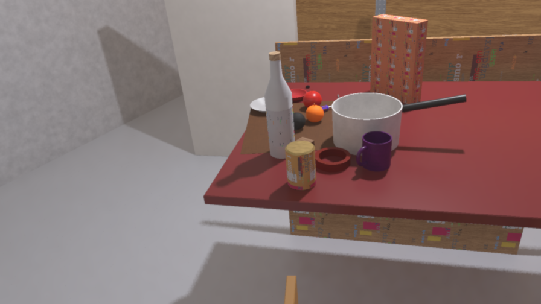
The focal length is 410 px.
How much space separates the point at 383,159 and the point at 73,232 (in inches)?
83.42

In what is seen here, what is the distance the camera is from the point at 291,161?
1003 millimetres

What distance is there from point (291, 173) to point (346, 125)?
0.779ft

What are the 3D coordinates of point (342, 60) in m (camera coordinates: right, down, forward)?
(0.307, -0.392, 1.752)

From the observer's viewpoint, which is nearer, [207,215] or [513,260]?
[513,260]

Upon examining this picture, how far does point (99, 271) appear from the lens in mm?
2177

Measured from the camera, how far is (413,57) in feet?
4.49

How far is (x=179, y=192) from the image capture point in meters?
2.79

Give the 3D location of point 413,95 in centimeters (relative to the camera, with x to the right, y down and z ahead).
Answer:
(50.0, -19.8, 143.4)

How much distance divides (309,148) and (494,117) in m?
0.69

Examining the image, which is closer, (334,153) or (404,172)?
(404,172)

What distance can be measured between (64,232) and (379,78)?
2.08m

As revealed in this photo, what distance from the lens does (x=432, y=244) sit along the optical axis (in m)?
2.11

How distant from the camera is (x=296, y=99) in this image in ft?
5.13

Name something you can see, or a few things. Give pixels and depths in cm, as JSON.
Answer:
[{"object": "ball", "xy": [298, 120], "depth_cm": 131.6}, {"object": "pot", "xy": [374, 108], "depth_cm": 128.7}, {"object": "bottle", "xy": [278, 109], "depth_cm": 111.8}]

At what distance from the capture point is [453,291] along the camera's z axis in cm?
186.2

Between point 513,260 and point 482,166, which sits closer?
point 482,166

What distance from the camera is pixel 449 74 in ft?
5.50
